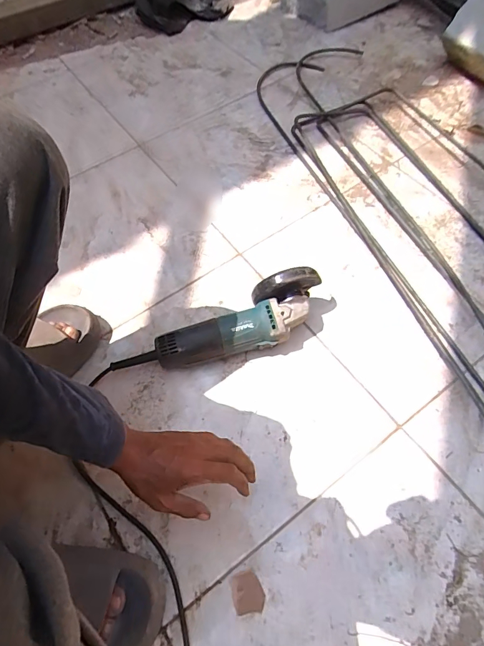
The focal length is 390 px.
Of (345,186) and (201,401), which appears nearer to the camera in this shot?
(201,401)

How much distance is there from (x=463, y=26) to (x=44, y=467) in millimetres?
1292

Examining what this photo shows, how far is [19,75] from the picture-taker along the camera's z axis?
1083 mm

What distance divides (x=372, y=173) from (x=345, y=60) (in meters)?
0.465

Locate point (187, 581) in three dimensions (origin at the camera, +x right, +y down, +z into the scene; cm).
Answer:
(-6.8, 32.1, 48.1)

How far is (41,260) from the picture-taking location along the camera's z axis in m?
0.359

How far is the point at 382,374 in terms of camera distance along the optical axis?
60.1cm

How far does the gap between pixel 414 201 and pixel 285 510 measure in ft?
2.012

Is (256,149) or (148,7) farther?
(148,7)

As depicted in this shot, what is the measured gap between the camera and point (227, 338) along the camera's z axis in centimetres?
57.8

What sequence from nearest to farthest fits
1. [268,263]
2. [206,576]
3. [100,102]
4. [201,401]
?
[206,576], [201,401], [268,263], [100,102]

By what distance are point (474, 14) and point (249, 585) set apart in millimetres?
1253

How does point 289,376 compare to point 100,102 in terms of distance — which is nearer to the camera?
point 289,376

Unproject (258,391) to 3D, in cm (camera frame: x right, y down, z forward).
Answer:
(2.5, 10.5, 59.2)

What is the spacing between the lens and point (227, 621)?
45.9 cm

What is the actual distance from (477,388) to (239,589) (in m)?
0.437

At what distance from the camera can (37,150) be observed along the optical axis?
32.8 cm

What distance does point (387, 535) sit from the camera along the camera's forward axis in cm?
49.5

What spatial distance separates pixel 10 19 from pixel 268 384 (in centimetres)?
151.1

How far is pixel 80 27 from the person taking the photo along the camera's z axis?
1.224 metres

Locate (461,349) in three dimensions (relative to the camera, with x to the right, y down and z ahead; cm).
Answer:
(35.0, 4.2, 61.4)

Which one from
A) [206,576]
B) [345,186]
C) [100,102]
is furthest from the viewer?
[100,102]

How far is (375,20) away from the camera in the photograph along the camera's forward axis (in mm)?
1110
